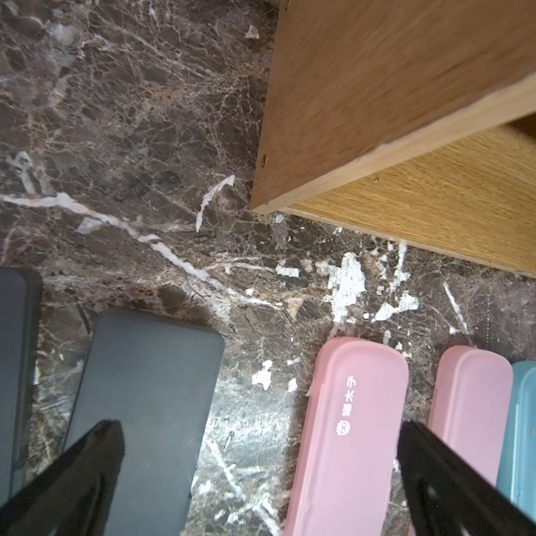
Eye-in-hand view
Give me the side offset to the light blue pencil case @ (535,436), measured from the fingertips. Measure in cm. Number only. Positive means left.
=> -25.9
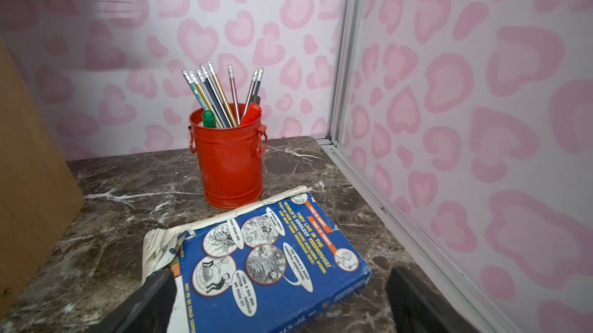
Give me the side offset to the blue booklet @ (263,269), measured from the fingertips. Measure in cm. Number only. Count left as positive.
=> +1.8
